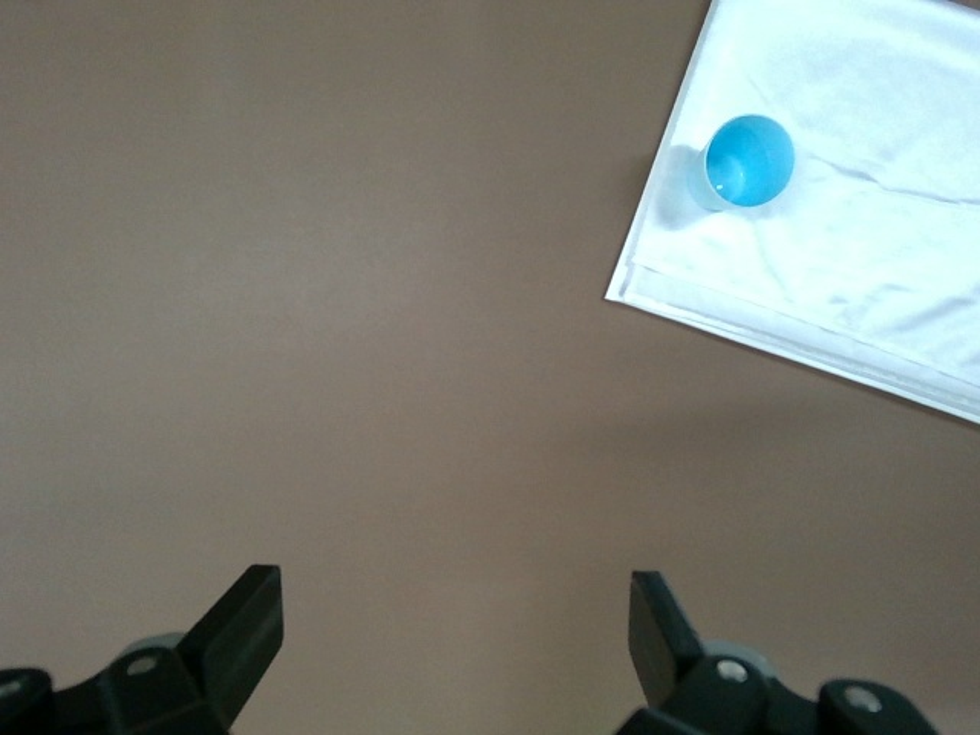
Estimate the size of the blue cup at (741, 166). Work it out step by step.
Physical size ≈ 7.7 cm
Edges: (737, 118), (745, 206)
Apparent size = √((745 - 737)² + (206 - 118)²) = 88 px
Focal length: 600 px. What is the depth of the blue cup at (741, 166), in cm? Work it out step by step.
Depth = focal length × physical size / apparent size = 600 × 7.7 / 88 = 52.5 cm
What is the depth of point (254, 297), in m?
0.604
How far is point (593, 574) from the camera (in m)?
0.627
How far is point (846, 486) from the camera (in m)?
0.607
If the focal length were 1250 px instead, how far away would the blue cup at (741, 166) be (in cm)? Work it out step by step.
Depth = focal length × physical size / apparent size = 1250 × 7.7 / 88 = 109.4 cm
